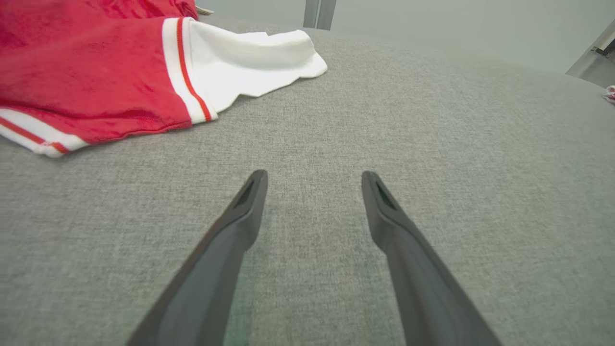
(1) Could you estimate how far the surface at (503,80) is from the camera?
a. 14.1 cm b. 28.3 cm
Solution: b
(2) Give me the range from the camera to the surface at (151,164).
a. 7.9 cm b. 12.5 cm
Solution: b
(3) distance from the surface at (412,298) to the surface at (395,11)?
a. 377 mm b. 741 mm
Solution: b
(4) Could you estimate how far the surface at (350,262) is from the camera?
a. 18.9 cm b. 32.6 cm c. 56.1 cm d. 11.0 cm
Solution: d
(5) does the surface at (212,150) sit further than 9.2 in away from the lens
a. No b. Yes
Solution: a
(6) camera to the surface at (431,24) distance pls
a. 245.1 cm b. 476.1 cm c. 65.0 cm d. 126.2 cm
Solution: c
